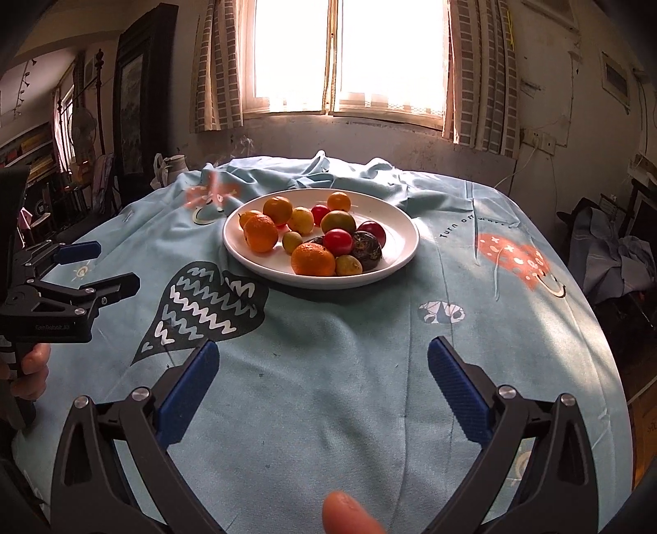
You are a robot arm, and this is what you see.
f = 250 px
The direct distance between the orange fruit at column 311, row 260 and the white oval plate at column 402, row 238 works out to 15.3 centimetres.
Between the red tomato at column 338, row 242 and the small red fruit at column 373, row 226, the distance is 6.7 centimetres.
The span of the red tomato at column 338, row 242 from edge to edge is 3.0 centimetres.
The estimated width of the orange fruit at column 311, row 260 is 4.3 centimetres.
